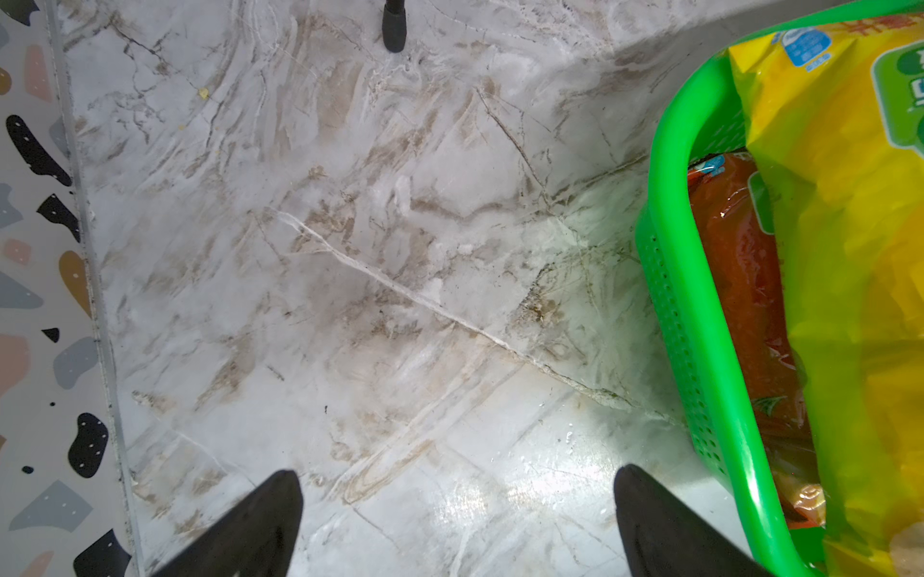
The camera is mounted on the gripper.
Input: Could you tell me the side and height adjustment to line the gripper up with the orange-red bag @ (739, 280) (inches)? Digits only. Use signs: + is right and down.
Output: +6.3, -0.6
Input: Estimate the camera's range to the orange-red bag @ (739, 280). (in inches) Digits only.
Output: 7.2
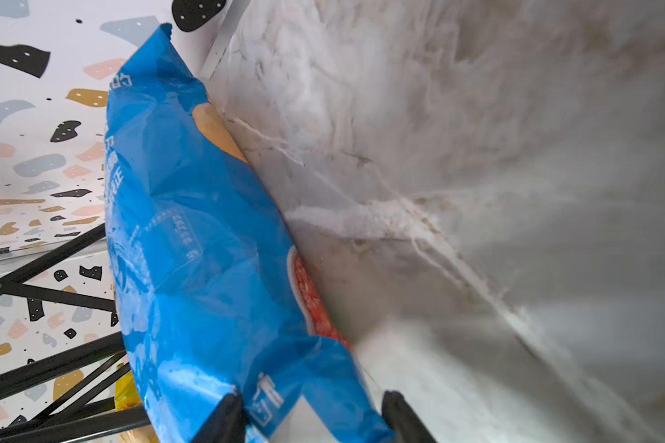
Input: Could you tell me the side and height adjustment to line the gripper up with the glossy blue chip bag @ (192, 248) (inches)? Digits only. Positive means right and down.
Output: -1.8, -1.3
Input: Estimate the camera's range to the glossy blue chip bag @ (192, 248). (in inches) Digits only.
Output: 4.5
